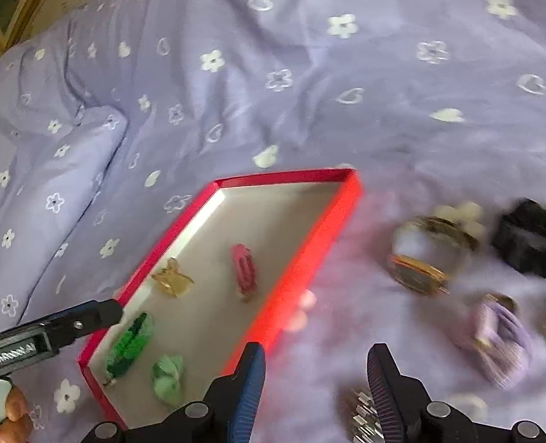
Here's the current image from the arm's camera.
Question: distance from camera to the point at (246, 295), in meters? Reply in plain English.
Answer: I'd say 0.251 metres.

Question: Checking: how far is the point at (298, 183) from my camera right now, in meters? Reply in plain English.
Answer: 0.328 metres or so.

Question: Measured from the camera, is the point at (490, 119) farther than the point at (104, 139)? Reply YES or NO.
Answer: NO.

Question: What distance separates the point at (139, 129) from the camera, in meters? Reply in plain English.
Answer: Depth: 0.680 metres.

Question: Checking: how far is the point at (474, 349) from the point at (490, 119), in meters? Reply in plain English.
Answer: It's about 0.250 metres.

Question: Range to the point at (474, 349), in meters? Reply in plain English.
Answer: Approximately 0.133 metres.

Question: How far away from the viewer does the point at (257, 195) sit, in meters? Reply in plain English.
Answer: Roughly 0.371 metres.

